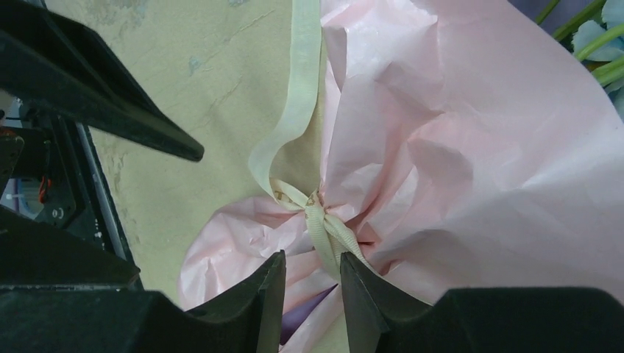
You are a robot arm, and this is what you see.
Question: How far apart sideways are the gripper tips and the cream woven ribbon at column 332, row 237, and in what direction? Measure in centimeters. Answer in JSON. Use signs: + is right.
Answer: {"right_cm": 0.9}

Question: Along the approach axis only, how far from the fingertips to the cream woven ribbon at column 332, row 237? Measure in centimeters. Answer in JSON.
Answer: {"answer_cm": 0.9}

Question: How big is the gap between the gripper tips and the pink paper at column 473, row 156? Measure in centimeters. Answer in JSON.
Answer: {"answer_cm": 8.3}

